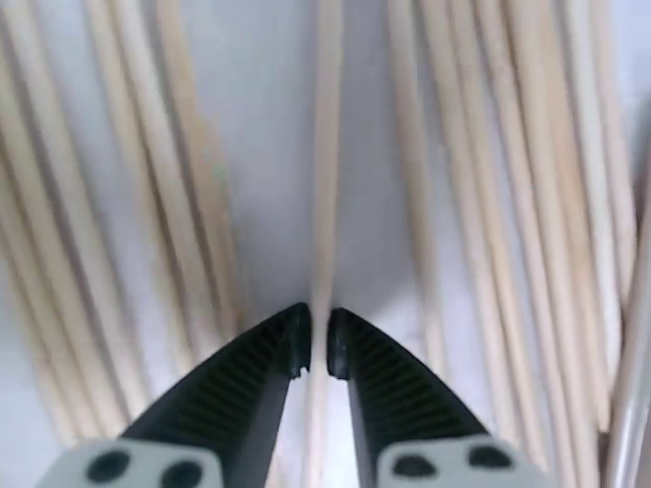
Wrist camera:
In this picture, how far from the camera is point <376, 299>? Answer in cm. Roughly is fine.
I'd estimate 14 cm.
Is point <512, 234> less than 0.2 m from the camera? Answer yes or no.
yes
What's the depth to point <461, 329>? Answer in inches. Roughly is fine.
Looks like 5 in.
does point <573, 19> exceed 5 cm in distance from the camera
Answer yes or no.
yes
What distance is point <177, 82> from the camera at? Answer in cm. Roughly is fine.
12 cm or so.
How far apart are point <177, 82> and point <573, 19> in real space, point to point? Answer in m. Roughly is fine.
~0.10 m
